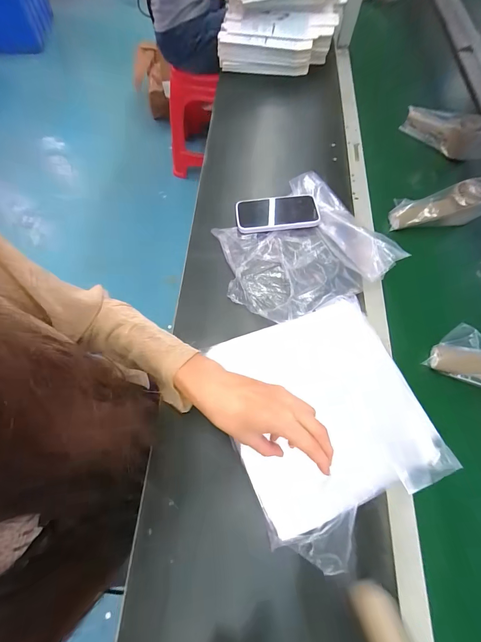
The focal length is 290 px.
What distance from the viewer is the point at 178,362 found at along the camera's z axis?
31.6cm

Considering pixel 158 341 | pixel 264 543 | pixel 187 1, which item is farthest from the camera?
pixel 187 1

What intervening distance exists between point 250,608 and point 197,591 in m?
0.07

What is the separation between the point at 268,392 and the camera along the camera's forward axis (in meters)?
0.29

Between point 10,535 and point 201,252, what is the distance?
44.9cm

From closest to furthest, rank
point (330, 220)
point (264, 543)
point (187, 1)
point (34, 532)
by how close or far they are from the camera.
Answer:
point (34, 532), point (264, 543), point (330, 220), point (187, 1)

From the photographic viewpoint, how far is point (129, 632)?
35.8 cm

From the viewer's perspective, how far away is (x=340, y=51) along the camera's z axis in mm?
748

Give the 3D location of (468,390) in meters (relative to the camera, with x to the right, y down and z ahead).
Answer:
(0.377, 0.114, 0.488)

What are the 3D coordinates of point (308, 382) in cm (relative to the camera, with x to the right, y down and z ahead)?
(10.2, 9.2, 44.1)

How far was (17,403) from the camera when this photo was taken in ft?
0.55

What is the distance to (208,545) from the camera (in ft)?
1.44

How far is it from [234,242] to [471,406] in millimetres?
477

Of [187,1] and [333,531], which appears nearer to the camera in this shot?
[333,531]

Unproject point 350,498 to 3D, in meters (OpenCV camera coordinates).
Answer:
(0.136, 0.219, 0.364)

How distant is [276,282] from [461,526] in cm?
43.5

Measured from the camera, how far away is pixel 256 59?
2.372 feet

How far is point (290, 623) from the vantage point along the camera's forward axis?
1.204 feet

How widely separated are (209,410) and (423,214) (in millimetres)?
497

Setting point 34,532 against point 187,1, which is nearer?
point 34,532

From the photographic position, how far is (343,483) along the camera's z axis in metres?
0.37

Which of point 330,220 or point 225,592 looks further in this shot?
point 330,220

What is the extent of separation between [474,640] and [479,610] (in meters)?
0.03
